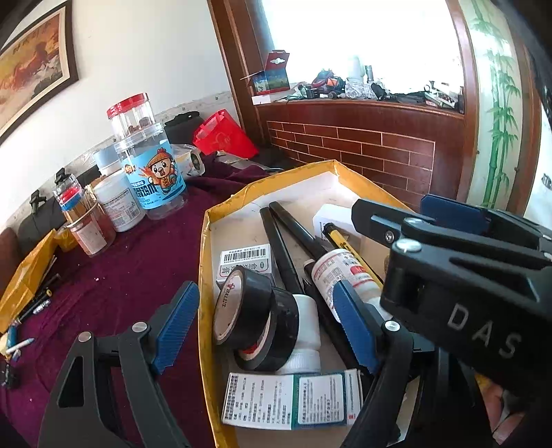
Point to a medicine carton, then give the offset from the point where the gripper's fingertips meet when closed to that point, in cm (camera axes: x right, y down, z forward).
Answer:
[289, 399], offset (1.4, 5.8, -4.5)

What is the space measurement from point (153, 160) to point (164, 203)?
0.081 metres

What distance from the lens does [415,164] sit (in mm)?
592

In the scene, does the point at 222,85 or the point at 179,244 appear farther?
the point at 222,85

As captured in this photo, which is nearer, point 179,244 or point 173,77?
point 179,244

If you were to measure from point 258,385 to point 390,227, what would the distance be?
0.107 meters

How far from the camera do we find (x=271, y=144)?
4.250 feet

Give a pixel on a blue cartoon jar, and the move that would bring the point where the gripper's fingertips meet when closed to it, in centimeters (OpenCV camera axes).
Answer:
(155,175), offset (-18.7, -12.1, 19.2)

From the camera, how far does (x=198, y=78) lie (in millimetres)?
1345

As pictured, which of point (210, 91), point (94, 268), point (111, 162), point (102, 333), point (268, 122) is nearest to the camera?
point (102, 333)

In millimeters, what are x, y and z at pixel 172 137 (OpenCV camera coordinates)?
(-656, -629, 1310)

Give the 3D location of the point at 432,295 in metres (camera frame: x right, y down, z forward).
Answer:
(0.042, 0.018, 0.039)

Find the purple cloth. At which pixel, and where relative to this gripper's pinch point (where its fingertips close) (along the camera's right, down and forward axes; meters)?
[114, 275], offset (-0.229, 0.041, 0.127)

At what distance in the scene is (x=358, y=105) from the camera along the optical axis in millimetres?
637

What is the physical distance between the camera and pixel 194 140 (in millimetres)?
1066

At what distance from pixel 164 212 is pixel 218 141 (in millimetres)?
780

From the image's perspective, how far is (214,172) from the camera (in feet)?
1.533

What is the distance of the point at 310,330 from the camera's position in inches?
4.94

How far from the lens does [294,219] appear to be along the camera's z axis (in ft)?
0.792

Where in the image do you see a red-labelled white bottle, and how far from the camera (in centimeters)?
(341,272), 12.9 centimeters

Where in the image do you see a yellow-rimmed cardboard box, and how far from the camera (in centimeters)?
[220,206], 26.6 centimeters

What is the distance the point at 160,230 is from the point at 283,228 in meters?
0.215
